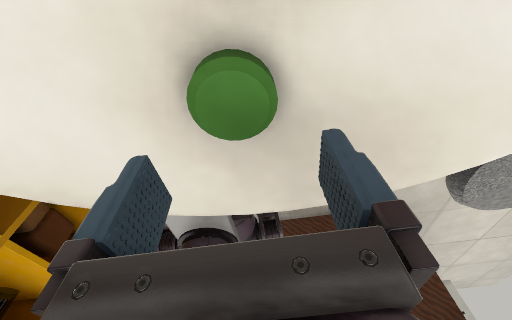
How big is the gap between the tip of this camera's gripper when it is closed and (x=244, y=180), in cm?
12.5

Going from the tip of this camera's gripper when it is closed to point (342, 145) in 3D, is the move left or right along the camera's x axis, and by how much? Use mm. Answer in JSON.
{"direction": "right", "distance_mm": 50}

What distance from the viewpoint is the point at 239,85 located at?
0.15 m

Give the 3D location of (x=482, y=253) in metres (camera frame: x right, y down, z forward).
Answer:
(2.406, 0.993, 2.343)

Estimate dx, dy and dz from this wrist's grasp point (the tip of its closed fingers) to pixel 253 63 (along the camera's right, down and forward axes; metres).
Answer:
(0.008, -0.071, 0.020)

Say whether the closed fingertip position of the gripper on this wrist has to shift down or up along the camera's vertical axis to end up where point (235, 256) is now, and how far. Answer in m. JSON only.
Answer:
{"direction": "down", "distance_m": 0.023}

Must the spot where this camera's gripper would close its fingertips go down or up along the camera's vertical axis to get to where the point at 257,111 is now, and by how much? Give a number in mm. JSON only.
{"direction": "up", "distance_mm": 42}

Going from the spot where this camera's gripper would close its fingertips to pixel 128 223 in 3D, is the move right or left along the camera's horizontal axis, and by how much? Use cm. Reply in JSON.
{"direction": "left", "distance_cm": 4.6}

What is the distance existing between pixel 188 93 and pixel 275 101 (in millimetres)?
65

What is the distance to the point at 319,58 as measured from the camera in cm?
16.9

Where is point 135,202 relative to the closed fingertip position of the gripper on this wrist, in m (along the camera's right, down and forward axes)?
(-0.047, 0.016, -0.026)

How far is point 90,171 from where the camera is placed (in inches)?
9.15

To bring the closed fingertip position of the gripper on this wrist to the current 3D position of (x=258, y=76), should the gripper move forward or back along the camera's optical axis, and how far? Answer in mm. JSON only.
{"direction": "forward", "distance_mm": 22}

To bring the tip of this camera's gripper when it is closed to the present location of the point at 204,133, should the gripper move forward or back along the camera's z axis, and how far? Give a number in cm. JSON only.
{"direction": "forward", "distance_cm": 7.8}

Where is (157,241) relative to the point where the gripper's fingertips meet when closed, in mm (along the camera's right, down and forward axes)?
(-43, 39, -12)

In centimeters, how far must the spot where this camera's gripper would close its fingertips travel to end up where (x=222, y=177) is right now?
12.2

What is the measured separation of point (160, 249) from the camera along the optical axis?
0.86 meters

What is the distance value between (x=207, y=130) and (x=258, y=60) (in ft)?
0.22

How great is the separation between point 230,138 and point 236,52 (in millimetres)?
65

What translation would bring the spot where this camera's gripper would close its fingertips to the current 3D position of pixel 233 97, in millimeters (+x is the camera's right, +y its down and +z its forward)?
(-6, -50, 30)
